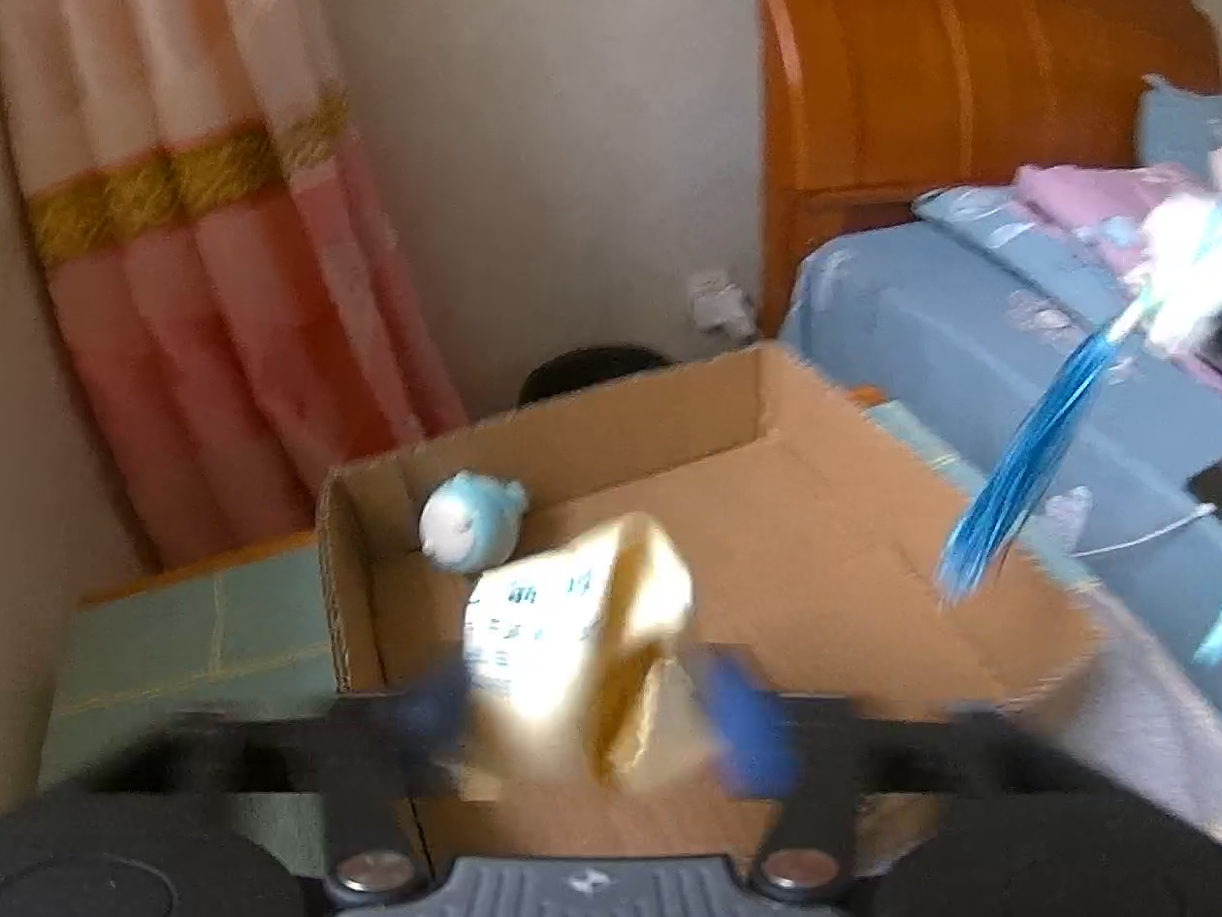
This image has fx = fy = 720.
(1) In a re-render with exponential distance fog, which would show weaker contrast, the round blue plush or the pale yellow printed cloth pouch?
Solution: The round blue plush.
(2) If the camera turned toward the cardboard box at x=850, y=515 and badly overshot, from which edge of the view would the cardboard box at x=850, y=515 leave, left or right?
Solution: Left.
(3) If the orange wooden headboard at x=937, y=59 were pushed a little toward the left edge of the frame, would it get farther from the centre?
Solution: No.
